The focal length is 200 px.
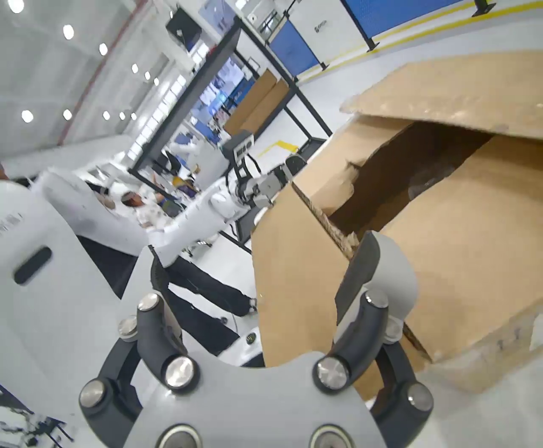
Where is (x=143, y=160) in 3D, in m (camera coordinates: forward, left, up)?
(0.865, 0.521, 0.277)

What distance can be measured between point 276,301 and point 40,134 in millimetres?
5866

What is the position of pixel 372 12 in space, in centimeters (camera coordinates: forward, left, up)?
(205.5, -121.2, 240.4)

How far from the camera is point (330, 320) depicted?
163 millimetres

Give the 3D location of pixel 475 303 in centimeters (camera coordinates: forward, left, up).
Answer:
(10.6, -11.7, -4.3)

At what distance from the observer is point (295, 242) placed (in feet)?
0.81

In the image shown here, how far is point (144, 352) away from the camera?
66mm

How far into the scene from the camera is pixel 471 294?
0.11 m

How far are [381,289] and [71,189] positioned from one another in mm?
583

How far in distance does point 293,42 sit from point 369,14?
1.50 m

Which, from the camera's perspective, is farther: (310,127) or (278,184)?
(310,127)

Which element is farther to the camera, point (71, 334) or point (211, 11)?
point (211, 11)

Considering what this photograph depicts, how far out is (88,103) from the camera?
4.01 metres

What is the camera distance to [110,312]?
0.31m

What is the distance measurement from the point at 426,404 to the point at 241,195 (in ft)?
1.41

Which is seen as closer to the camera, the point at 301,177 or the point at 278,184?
the point at 301,177

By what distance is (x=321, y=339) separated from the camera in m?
0.16

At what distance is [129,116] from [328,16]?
4943mm

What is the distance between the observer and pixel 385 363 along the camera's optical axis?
0.253 ft

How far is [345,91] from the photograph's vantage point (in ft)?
7.61

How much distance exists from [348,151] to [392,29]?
10.191ft

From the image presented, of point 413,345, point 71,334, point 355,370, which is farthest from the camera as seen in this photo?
point 71,334

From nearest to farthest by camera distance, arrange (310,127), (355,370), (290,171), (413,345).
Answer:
(355,370) → (413,345) → (290,171) → (310,127)
